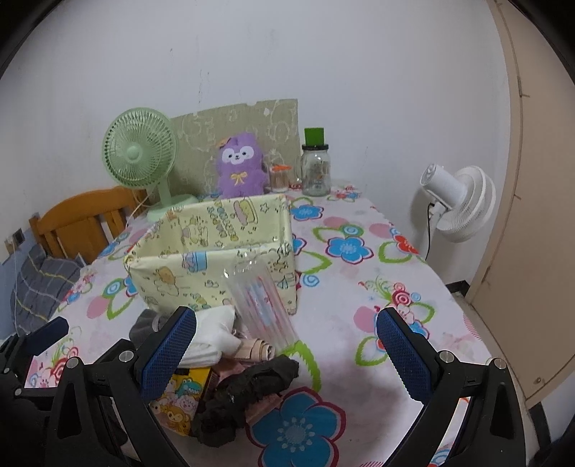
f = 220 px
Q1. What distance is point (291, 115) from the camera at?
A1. 59.4 centimeters

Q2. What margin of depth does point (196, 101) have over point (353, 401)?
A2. 38.3 centimeters

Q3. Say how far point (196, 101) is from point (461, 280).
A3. 160.4 centimeters

